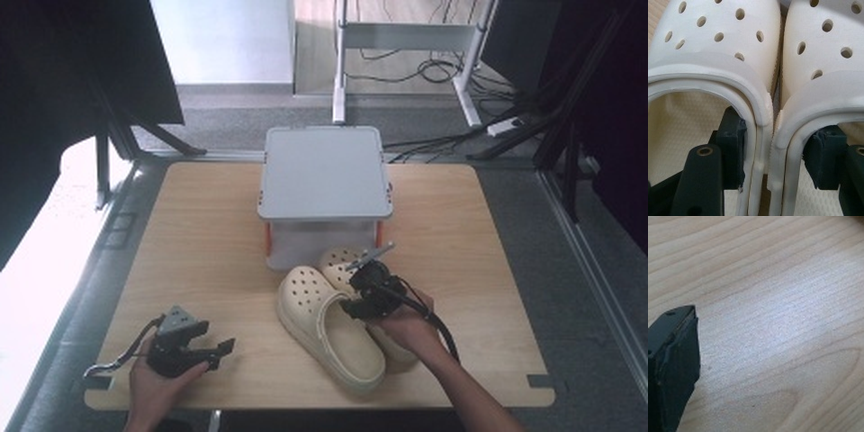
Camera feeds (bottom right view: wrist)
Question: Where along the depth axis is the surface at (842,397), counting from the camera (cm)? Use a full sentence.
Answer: Along the camera's viewing axis, the surface at (842,397) is 12.4 cm out.

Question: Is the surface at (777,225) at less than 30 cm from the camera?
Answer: Yes

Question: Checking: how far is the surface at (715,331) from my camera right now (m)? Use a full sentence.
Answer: The camera sees the surface at (715,331) at a depth of 0.131 m.

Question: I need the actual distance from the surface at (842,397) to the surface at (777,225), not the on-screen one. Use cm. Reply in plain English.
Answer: Straight-line distance, the surface at (842,397) to the surface at (777,225): 10.4 cm.

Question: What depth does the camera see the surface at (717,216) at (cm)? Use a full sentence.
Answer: The surface at (717,216) appears at a camera distance of 16.6 cm.

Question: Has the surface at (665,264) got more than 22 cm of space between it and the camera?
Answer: No

